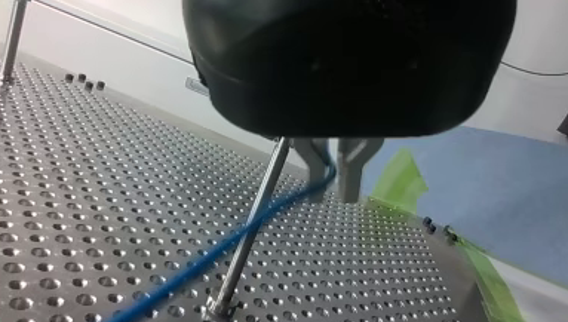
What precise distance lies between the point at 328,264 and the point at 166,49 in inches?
34.98

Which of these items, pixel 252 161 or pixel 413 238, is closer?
pixel 413 238

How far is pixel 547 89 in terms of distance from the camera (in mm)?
1152

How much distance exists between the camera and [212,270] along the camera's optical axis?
292 mm

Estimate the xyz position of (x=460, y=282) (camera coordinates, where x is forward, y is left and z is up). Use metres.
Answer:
(0.440, -0.175, -0.121)

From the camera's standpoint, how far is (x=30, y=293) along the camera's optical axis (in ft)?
0.705

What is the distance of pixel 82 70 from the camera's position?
115.5 cm

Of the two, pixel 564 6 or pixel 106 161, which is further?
pixel 564 6

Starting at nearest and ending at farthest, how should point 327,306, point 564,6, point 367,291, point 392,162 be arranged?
point 327,306 < point 367,291 < point 392,162 < point 564,6

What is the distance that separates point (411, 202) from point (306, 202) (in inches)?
8.54

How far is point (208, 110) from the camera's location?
1.115 metres

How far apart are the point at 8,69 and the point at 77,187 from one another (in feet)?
0.872

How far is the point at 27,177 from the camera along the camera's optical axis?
321 millimetres

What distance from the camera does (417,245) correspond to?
0.504 meters

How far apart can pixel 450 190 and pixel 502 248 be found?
0.506 feet

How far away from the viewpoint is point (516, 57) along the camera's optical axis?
1.150 metres

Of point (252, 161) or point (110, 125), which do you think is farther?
point (252, 161)

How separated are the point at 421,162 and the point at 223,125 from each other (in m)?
0.482

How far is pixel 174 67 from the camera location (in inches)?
43.68

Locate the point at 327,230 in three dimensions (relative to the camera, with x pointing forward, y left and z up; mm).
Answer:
(439, -42, -69)

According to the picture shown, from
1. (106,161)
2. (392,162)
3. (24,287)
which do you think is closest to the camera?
(24,287)

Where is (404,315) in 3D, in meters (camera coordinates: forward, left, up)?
(0.332, -0.090, -0.116)

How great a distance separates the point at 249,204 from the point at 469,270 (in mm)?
256
